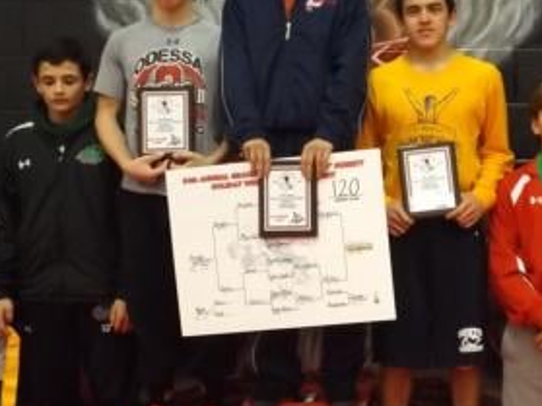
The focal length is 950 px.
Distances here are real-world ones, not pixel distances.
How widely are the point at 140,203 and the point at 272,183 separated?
440 mm

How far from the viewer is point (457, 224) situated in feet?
9.17

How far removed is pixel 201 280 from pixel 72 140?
0.66 meters

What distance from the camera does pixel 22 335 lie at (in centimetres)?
323

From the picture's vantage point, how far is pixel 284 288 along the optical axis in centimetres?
280

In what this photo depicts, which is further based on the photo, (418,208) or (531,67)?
(531,67)

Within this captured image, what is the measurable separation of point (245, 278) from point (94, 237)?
1.79 feet

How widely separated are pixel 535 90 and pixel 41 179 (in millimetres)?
1640

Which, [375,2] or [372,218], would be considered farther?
[375,2]

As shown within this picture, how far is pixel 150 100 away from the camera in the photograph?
2940 mm

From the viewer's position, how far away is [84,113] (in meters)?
3.14

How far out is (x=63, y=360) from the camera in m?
3.13

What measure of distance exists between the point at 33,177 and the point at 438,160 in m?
1.29

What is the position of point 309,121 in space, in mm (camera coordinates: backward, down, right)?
(-2801, -240, 116)

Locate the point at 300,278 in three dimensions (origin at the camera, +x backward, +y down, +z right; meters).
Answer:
(-2.80, 0.22, 0.09)

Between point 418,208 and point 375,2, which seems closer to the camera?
point 418,208

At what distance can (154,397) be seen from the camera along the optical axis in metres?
3.05

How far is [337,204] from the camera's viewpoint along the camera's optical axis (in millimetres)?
2769

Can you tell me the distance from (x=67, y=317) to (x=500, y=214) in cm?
141

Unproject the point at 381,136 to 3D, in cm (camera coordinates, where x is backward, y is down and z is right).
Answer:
(-294, -21, 34)

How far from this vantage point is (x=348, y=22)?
111 inches
